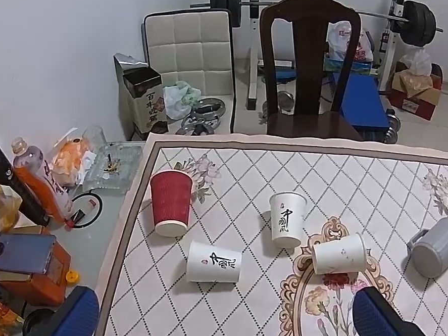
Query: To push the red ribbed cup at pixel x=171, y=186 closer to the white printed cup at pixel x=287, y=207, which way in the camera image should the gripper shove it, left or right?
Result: Right
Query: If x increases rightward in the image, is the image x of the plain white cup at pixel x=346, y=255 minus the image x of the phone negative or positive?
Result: Positive
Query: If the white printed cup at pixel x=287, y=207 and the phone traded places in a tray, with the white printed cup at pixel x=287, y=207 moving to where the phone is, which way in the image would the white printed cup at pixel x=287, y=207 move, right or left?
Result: Left
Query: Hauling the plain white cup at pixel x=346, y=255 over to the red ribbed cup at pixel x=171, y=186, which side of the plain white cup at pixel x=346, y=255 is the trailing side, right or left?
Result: Right
